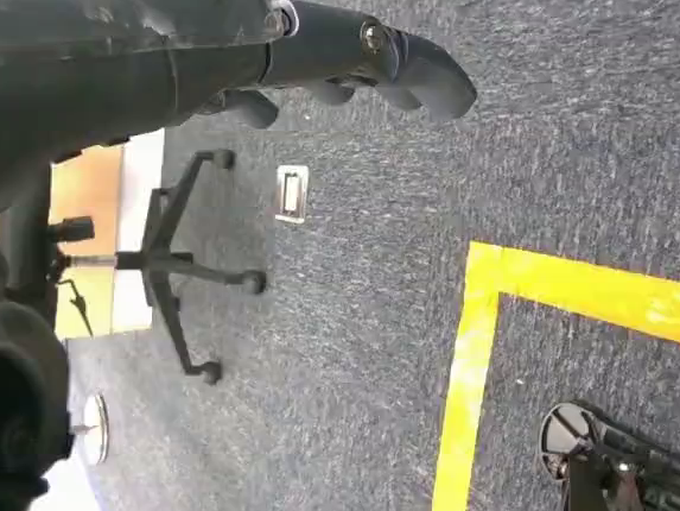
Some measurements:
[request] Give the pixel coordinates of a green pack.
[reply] Not in frame.
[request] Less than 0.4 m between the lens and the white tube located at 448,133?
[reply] No white tube visible.
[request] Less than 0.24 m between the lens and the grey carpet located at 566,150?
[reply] No.
